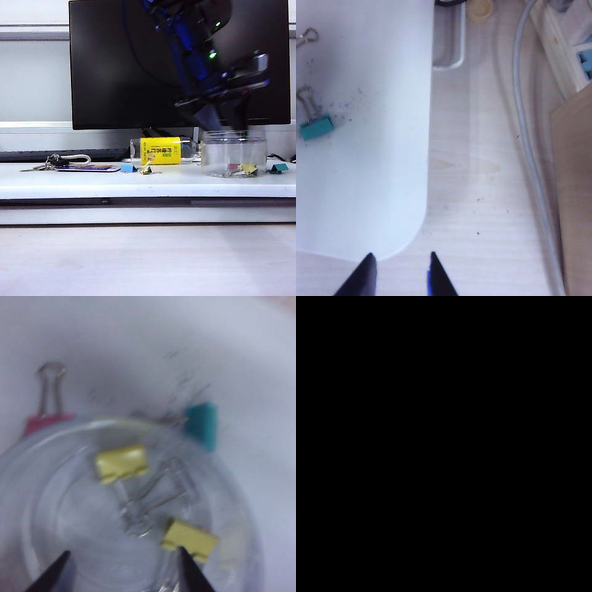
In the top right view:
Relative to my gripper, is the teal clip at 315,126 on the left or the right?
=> left
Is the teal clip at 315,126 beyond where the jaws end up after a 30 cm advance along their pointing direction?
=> No
